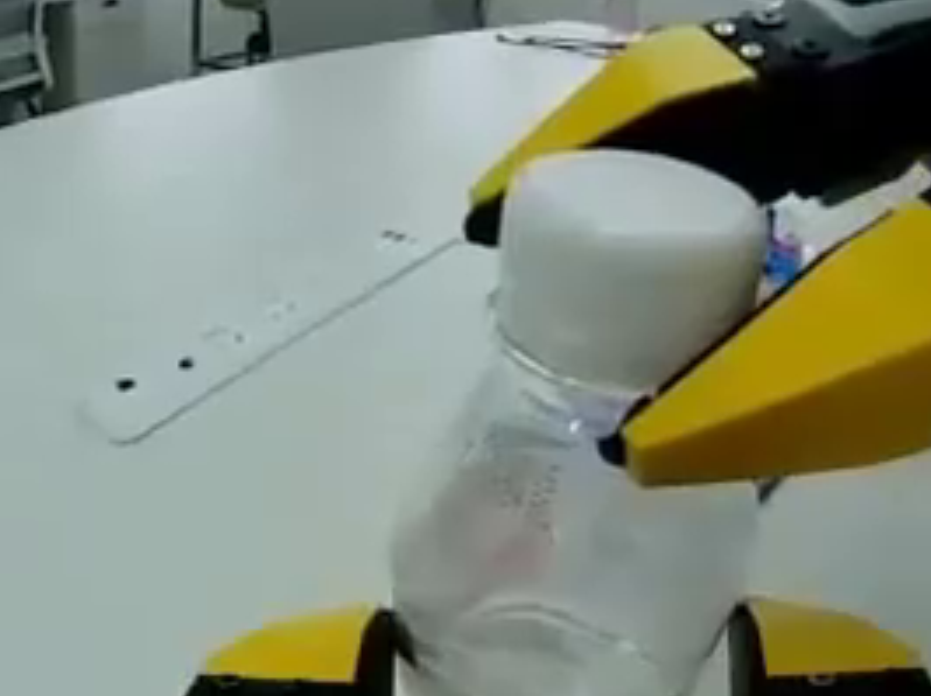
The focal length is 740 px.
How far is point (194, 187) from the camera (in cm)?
55.0
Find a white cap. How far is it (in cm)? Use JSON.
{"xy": [631, 250], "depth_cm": 7.9}
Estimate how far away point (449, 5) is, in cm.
246.1
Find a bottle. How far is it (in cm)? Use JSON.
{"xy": [568, 592], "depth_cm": 9.2}
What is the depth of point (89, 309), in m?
0.365
